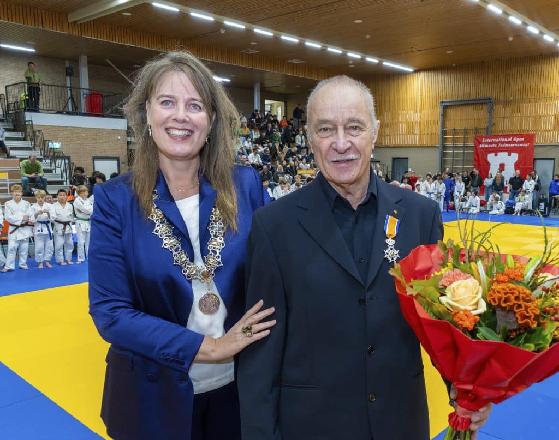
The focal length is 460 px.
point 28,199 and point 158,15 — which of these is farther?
point 158,15

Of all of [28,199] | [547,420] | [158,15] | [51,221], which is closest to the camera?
[547,420]

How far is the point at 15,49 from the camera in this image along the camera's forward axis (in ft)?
60.8

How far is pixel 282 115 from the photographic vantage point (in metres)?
31.9

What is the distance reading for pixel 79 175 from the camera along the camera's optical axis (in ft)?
45.9

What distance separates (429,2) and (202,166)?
14.7m

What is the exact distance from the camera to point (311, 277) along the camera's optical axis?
157cm

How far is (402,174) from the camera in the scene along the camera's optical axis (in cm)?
2719

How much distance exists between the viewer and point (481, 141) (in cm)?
2280

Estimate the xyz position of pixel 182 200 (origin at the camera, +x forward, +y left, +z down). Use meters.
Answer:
(1.94, 0.41, -0.08)

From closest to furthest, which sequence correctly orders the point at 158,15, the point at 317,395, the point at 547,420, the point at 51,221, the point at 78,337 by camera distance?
1. the point at 317,395
2. the point at 547,420
3. the point at 78,337
4. the point at 51,221
5. the point at 158,15

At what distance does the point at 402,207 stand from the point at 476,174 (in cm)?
2137

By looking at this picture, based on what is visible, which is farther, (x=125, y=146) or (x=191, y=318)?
(x=125, y=146)

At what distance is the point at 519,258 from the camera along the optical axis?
1463 mm

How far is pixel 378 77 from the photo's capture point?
2719 cm

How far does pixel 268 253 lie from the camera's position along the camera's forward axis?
5.22ft

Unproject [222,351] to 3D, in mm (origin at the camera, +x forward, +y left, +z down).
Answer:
(1635, 201, 469)

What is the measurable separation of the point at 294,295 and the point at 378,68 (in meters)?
25.3

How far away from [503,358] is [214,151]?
1.37 m

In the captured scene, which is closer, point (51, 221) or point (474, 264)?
point (474, 264)

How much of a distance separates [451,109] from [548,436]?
2429 centimetres

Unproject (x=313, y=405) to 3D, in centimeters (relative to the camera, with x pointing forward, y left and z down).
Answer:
(159, -12, 64)

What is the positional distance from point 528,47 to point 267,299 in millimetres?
23629
